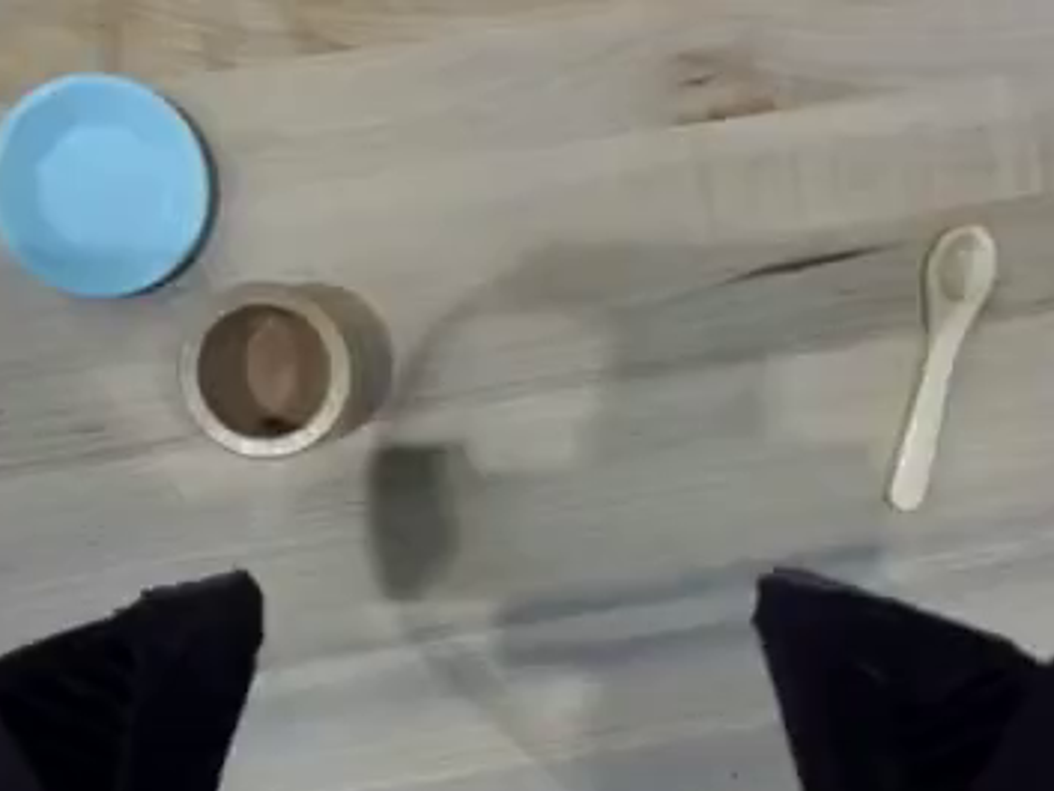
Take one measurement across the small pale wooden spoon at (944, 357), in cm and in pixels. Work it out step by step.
Actual size ≈ 10.7 cm
Edges: (920, 502), (967, 226)
Apparent size = √((967 − 920)² + (502 − 226)²) = 280 px
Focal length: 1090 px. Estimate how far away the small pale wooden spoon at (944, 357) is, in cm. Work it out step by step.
Depth = focal length × actual size ÷ apparent size = 1090 × 10.7 ÷ 280 = 41.7 cm
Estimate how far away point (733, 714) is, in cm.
43.9
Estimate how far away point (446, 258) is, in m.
0.41
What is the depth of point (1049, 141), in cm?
41.8
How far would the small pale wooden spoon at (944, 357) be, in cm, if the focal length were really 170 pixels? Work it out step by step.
Depth = focal length × actual size ÷ apparent size = 170 × 10.7 ÷ 280 = 6.5 cm
